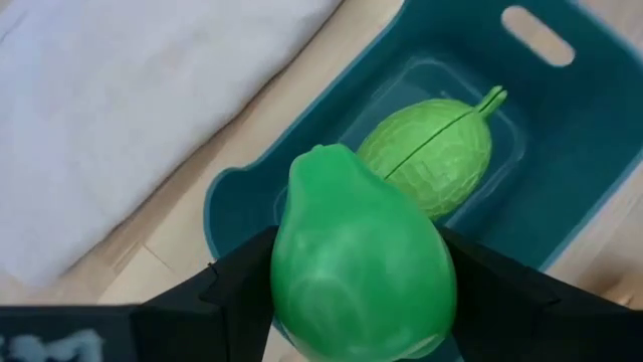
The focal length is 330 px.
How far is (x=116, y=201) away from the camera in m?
0.164

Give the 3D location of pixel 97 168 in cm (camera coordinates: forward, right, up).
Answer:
(16.5, -11.5, 0.7)

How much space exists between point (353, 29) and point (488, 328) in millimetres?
161

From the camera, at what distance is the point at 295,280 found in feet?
0.233

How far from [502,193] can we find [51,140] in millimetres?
232

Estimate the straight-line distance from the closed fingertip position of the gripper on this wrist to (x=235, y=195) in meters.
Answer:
0.054

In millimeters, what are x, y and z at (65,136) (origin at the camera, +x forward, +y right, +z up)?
(167, -133, 24)

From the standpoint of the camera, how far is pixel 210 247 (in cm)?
11.3

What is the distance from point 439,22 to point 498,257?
114 millimetres

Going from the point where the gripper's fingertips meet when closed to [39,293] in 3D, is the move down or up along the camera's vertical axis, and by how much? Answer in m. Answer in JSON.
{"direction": "down", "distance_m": 0.040}

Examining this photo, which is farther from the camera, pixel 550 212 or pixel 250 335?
pixel 550 212

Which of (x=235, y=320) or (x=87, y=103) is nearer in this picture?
(x=235, y=320)

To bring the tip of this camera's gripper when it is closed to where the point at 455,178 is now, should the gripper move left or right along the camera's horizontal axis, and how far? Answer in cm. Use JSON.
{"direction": "right", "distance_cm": 4.1}

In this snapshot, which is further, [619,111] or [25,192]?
[25,192]

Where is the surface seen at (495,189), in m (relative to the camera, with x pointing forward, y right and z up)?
(0.165, 0.088, -0.004)

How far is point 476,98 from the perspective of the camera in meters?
0.166

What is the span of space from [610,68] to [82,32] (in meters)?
0.242

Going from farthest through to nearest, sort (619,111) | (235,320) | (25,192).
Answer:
(25,192), (619,111), (235,320)

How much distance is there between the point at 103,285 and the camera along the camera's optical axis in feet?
0.561

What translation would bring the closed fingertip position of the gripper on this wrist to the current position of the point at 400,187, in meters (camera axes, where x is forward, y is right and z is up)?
(0.017, 0.019, 0.017)

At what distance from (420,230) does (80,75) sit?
190 millimetres

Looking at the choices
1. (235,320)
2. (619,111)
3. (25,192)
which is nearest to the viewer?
(235,320)

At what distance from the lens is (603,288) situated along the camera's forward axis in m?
0.163

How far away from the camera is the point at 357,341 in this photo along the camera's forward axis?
0.068m

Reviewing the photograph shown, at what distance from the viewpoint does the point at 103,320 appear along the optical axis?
0.115ft

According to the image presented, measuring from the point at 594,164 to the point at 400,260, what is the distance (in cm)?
10.2

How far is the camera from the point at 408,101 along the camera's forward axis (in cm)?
17.1
